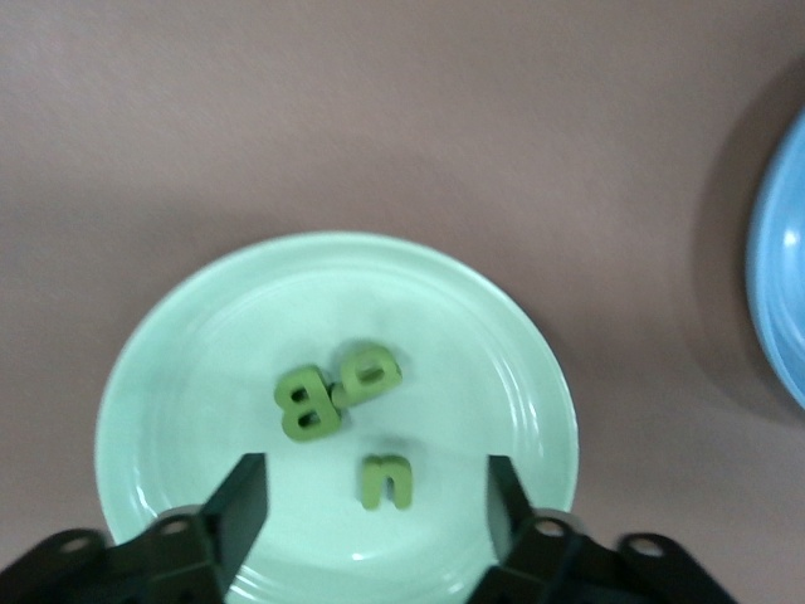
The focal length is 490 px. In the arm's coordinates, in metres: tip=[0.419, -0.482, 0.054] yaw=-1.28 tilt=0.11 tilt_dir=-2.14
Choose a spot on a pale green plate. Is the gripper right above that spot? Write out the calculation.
Pale green plate: pixel (190, 379)
Going straight down, the gripper lands at: (374, 423)
Error right in the image: about -0.077 m
Error up in the image: about 0.026 m
Image right, in the arm's axes = (cos(yaw), sin(yaw)) = (cos(-1.28), sin(-1.28)) = (0.287, -0.958)
Image up, in the arm's axes = (-sin(yaw), cos(yaw)) = (0.958, 0.287)
Move = error right * image right + error up * image up = -0.077 * (0.287, -0.958) + 0.026 * (0.958, 0.287) = (0.003, 0.081) m
Goal = tip + move = (0.419, -0.482) + (0.003, 0.081) = (0.422, -0.401) m
Distance to move = sqrt(0.003^2 + 0.081^2) = 0.081 m
Lined up (within 0.02 m)? 0.081 >= 0.02, so no
